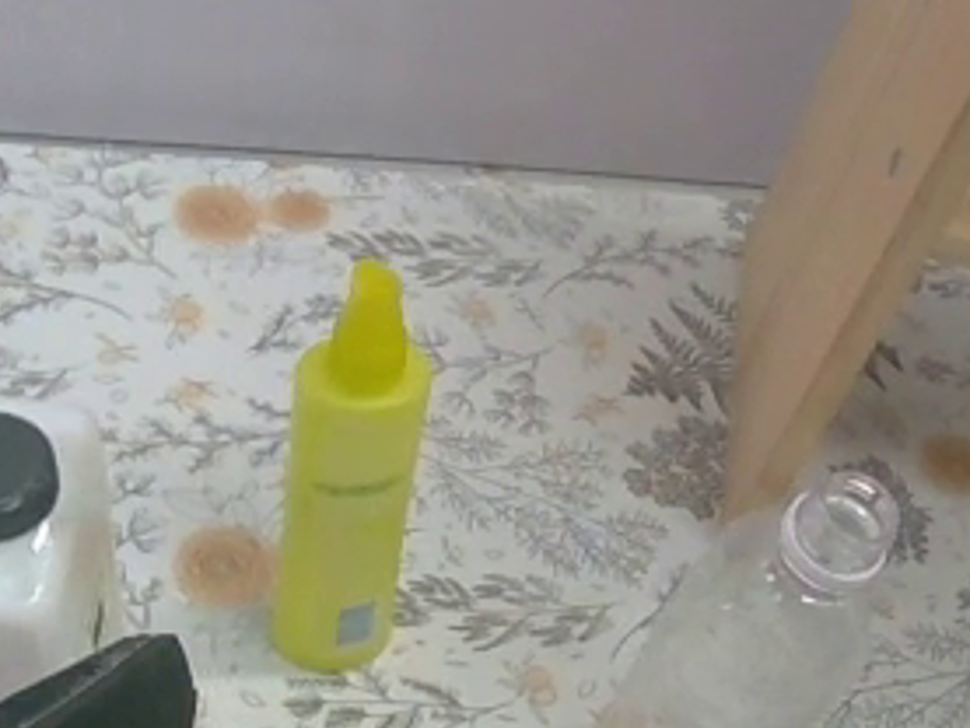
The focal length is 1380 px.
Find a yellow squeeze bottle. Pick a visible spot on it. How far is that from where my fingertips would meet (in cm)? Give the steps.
Where the fingertips would meet: pixel (586, 672), depth ≈ 14.9 cm
Yellow squeeze bottle: pixel (365, 379), depth ≈ 41.9 cm
Forward = object depth − fingertip depth = 41.9 − 14.9 = 27.0 cm
Right of the fingertips ≈ -7.0 cm
Down from the fingertips ≈ -5.7 cm
Distance = √(forward² + right² + down²) = √(27.0² + (-7.0)² + (-5.7)²) = 28.5 cm
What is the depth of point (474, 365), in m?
0.656
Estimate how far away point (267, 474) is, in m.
0.597
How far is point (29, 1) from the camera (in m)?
0.634
